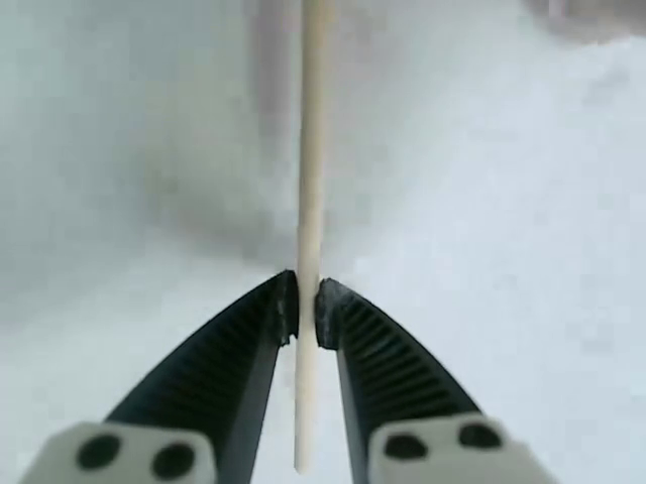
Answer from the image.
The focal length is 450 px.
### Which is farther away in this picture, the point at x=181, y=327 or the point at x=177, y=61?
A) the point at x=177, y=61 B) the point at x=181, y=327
B

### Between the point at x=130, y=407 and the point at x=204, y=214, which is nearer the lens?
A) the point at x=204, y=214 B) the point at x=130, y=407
B

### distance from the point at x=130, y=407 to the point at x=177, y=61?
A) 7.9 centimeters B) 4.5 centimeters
A

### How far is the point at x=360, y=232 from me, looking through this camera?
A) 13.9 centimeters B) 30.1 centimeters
A

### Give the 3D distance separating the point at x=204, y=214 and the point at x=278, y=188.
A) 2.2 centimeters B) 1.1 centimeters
A

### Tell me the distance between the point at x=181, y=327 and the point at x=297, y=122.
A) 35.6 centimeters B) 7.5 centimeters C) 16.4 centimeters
B

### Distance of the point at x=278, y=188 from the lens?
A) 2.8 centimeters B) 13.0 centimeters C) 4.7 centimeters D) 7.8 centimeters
B

